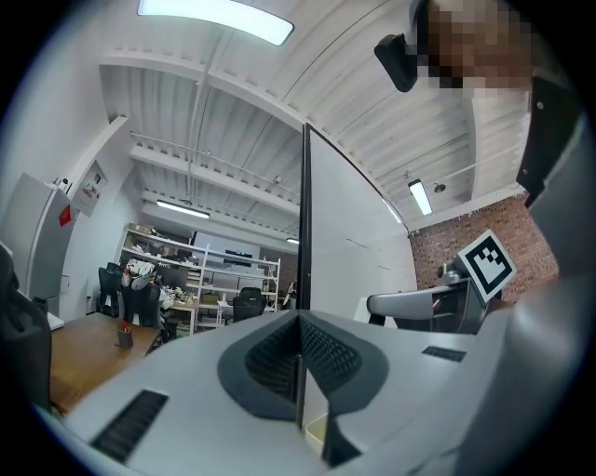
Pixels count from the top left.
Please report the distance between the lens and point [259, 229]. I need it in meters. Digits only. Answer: 5.244
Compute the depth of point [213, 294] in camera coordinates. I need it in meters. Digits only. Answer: 3.758
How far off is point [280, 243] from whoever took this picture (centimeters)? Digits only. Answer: 608.9
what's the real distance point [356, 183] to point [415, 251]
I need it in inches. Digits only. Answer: 168.5
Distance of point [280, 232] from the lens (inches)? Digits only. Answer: 228.3
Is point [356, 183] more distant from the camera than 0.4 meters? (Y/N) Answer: Y.
